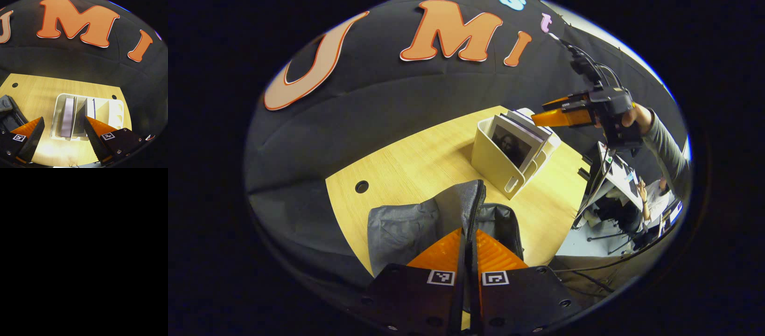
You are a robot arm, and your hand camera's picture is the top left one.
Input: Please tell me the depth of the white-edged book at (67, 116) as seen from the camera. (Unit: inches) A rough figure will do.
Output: The depth is 9 in.
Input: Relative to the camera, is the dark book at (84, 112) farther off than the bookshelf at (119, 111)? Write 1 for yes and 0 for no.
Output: 0
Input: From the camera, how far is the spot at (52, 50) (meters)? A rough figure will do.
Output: Somewhere near 0.37 m.
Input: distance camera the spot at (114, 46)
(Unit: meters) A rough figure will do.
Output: It's about 0.36 m away.
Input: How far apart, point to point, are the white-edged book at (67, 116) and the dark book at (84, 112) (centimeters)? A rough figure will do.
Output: Around 8 cm, point to point.
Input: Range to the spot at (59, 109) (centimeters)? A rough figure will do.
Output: I'd estimate 42 cm.
